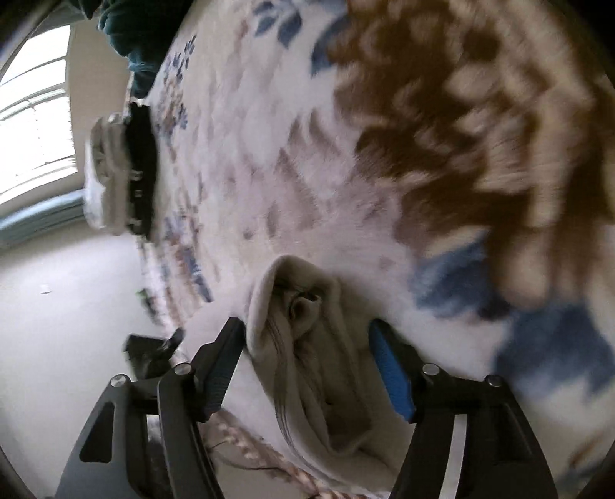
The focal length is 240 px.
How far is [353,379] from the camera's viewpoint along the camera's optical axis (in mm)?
116

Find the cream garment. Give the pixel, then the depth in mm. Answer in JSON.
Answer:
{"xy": [308, 346], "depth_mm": 116}

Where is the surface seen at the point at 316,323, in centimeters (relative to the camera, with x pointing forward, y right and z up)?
(11.6, 0.5, -3.2)

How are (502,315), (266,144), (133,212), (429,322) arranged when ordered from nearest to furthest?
(502,315)
(429,322)
(266,144)
(133,212)

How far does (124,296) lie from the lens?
1.983 m

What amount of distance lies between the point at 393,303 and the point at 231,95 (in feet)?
0.638

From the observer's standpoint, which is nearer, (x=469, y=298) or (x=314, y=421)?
(x=469, y=298)

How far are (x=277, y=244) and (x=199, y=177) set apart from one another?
0.147 m

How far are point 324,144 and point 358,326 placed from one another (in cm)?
9.3

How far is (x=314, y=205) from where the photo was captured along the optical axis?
12.1cm

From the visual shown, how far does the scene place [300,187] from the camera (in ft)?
0.416

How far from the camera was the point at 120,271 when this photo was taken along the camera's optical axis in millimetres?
2043

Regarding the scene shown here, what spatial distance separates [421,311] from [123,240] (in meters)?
3.052

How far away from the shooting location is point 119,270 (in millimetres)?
2038

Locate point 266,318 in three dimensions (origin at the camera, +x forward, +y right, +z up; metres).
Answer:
(0.103, -0.018, -0.026)

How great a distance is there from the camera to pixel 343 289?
4.64 inches

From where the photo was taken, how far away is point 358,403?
11.8 cm

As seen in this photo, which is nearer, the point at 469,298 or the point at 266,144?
the point at 469,298
